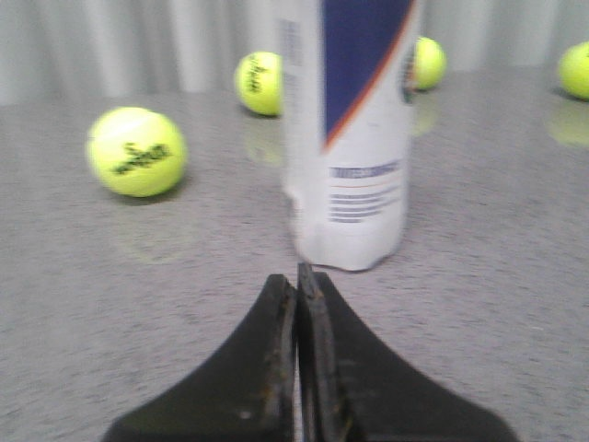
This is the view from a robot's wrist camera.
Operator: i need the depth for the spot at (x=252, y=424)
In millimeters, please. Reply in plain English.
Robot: The spot at (x=252, y=424) sits 57 mm from the camera.
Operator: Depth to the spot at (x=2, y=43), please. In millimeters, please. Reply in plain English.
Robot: Relative to the camera, the spot at (x=2, y=43) sits at a depth of 534 mm.
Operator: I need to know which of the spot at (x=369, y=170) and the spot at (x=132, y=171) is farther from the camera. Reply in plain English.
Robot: Between the spot at (x=369, y=170) and the spot at (x=132, y=171), the more distant from the lens is the spot at (x=132, y=171).
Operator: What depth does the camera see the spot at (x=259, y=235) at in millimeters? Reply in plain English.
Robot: The distance from the camera to the spot at (x=259, y=235) is 310 mm.
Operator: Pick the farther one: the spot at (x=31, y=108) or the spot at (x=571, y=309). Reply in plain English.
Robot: As for the spot at (x=31, y=108) and the spot at (x=571, y=309), the farther away is the spot at (x=31, y=108).
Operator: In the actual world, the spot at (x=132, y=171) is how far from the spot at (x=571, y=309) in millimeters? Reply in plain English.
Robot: The actual distance between the spot at (x=132, y=171) and the spot at (x=571, y=309) is close to 288 mm.
